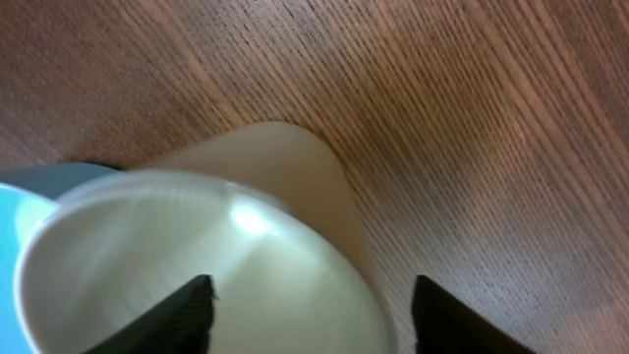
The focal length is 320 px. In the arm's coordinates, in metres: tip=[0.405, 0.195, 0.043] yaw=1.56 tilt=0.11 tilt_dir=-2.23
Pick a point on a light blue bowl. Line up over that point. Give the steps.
Light blue bowl: pixel (27, 207)
Spot straight below the gripper: (323, 208)
Error right in the picture ≈ -0.140 m
Error up in the picture ≈ -0.005 m
Picture right, in the arm's axes = (cos(yaw), sin(yaw)) = (cos(1.56), sin(1.56)) = (0.011, 1.000)
Picture up, in the arm's axes = (-sin(yaw), cos(yaw)) = (-1.000, 0.011)
Move = error right × picture right + error up × picture up = -0.140 × (0.011, 1.000) + (-0.005) × (-1.000, 0.011) = (0.003, -0.140) m
Target = tip + move = (0.405, 0.195) + (0.003, -0.140) = (0.408, 0.055) m
Distance to move = √(0.003² + (-0.140)²) = 0.140 m
Already lined up (within 0.02 m)? 0.140 ≥ 0.02, so no
